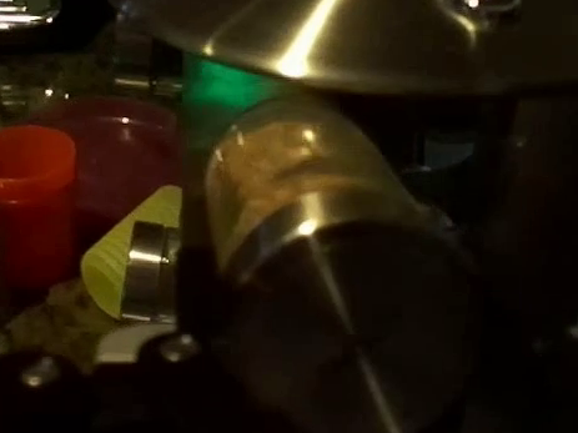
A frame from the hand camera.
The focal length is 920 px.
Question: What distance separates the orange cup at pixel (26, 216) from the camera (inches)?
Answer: 24 in

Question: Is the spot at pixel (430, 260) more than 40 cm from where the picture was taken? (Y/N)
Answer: N

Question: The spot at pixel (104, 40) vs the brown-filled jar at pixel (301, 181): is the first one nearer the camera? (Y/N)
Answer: N

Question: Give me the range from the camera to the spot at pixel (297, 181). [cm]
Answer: 16 cm

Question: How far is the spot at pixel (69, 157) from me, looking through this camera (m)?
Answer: 0.63 m

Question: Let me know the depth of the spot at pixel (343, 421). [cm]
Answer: 15 cm

